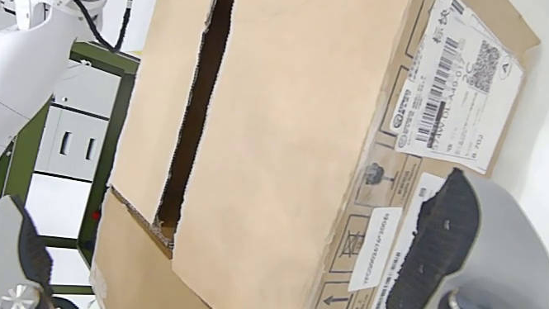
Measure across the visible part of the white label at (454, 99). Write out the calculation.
Actual size ≈ 8.0 cm
Opposite edges: (430, 157), (485, 25)
Size in the image = sqrt((485 - 430)^2 + (157 - 25)^2) = 143 px
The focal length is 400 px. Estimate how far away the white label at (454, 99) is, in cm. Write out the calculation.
Distance = focal length * actual size / size in the image = 400 * 8.0 / 143 = 22.4 cm
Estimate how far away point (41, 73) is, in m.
0.482
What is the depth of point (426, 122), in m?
0.209
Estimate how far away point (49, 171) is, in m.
1.911
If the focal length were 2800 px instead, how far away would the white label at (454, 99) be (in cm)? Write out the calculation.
Distance = focal length * actual size / size in the image = 2800 * 8.0 / 143 = 156.6 cm
